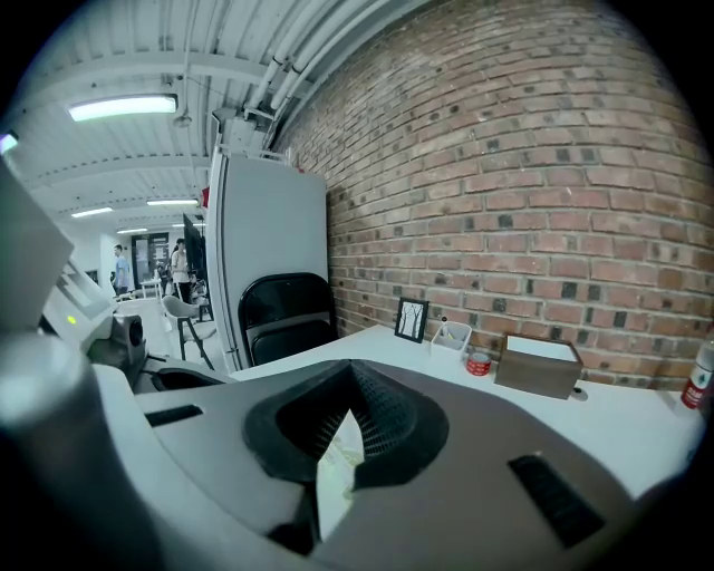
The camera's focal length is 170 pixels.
Input: between the surface at <307, 348> and the surface at <227, 197> which is further from camera
Tell me briefly.
Output: The surface at <307, 348> is the farther one.
Input: between the surface at <330, 375> and the surface at <290, 195> which is further from camera
Tell me briefly.
Output: The surface at <290, 195> is the farther one.
Input: between the surface at <285, 167> and the surface at <417, 223> which is further from camera
Tell me briefly.
Output: The surface at <285, 167> is the farther one.
Input: Please tell me the depth of the surface at <337, 423> as seen from the camera. Tell me briefly.
Output: 8.5 centimeters or so.
